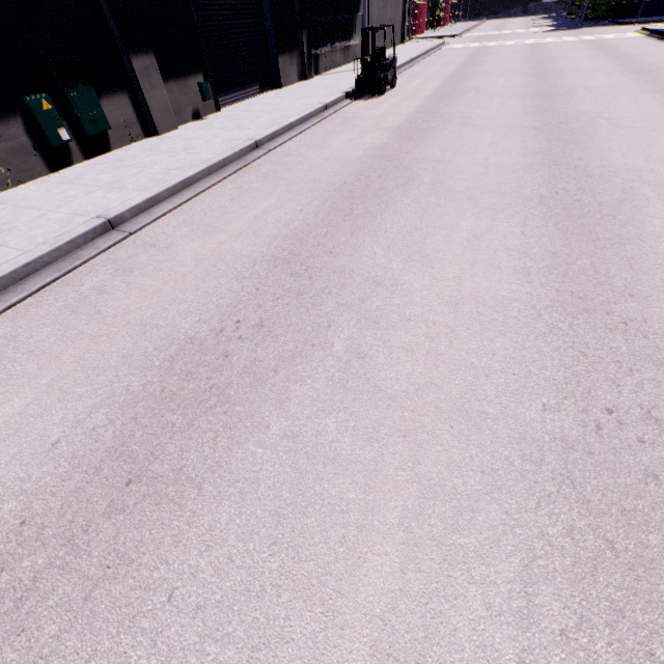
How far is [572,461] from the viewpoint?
252cm

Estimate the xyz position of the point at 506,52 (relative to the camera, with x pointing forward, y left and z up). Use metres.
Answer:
(22.98, -12.10, 19.36)

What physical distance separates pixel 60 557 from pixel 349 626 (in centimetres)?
202

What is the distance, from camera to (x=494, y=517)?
2283mm

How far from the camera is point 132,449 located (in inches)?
113

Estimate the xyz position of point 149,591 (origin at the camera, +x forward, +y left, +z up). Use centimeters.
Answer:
(212, 116, -166)

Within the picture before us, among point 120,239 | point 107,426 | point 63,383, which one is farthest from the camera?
point 120,239

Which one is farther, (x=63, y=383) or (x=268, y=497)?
(x=63, y=383)

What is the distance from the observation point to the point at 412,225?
215 inches

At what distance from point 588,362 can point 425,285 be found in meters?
1.87

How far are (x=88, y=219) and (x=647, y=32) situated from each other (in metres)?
39.9

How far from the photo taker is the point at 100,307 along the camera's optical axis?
4422 mm

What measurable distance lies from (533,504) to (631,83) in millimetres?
17543

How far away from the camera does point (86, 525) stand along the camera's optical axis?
2438 millimetres

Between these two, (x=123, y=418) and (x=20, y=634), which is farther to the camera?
(x=123, y=418)

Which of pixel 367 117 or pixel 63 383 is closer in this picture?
pixel 63 383

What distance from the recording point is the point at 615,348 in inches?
129

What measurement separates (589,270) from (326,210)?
417cm

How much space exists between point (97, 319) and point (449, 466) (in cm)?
443

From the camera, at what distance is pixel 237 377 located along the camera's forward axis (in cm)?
337

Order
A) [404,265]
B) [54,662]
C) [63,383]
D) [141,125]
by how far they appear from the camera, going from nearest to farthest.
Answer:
[54,662]
[63,383]
[404,265]
[141,125]

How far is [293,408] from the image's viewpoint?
3.05m

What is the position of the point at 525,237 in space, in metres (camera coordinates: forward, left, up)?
(4.95, -2.88, 1.41)
